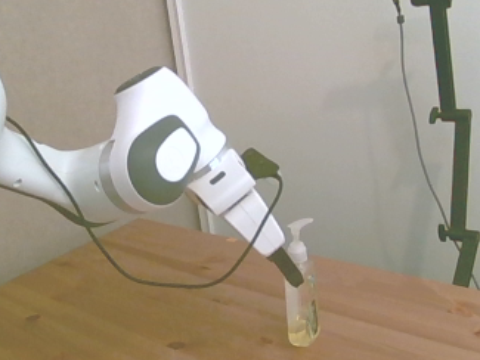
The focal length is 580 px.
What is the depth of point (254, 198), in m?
0.691
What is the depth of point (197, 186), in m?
0.714
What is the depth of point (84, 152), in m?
0.690
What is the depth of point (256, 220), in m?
0.689
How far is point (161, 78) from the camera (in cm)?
68.1
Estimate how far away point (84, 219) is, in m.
0.705
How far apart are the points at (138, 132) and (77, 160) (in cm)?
10.0
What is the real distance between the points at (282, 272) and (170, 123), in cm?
26.3
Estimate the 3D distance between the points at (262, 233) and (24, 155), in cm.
28.7
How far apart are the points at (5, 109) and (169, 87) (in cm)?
20.9
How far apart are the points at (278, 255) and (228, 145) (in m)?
0.160
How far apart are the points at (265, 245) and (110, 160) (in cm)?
21.2
